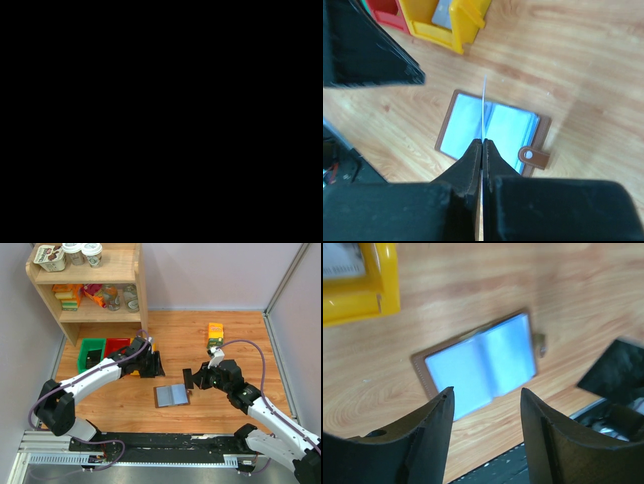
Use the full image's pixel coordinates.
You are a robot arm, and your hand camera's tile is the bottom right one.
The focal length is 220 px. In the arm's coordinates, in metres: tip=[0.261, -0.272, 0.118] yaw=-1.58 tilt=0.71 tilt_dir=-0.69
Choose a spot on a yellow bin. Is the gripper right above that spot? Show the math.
Yellow bin: at (332, 308)
Where the gripper would land: (441, 351)
Error right in the image ≈ -0.085 m
Error up in the image ≈ 0.052 m
Image right, in the arm's axes = (cos(yaw), sin(yaw)) = (cos(-1.58), sin(-1.58)) = (-0.009, -1.000)
Image up, in the arm's axes = (-sin(yaw), cos(yaw)) = (1.000, -0.009)
Move = error right * image right + error up * image up = -0.085 * (-0.009, -1.000) + 0.052 * (1.000, -0.009) = (0.053, 0.085) m
New position = tip + move = (0.261, -0.272) + (0.053, 0.085) = (0.314, -0.187) m
Length of the move = sqrt(0.053^2 + 0.085^2) = 0.100 m
Lined up (within 0.02 m)? 0.100 >= 0.02, so no
